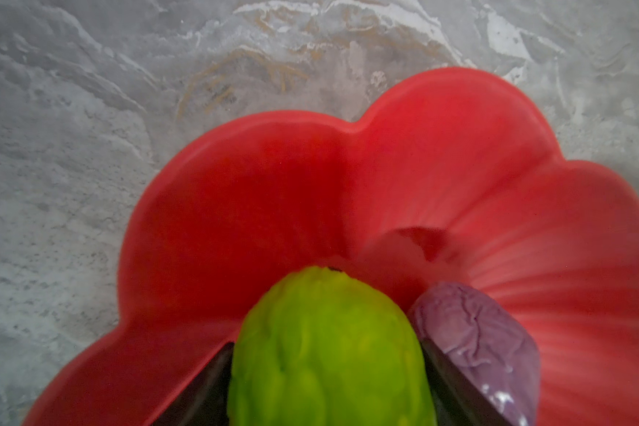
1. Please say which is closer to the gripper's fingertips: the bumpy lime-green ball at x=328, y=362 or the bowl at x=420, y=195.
the bumpy lime-green ball
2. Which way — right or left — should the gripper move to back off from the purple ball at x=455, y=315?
left
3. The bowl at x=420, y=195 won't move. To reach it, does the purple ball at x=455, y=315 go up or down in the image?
up
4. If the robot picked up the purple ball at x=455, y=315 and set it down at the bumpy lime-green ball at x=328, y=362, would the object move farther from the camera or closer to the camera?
closer
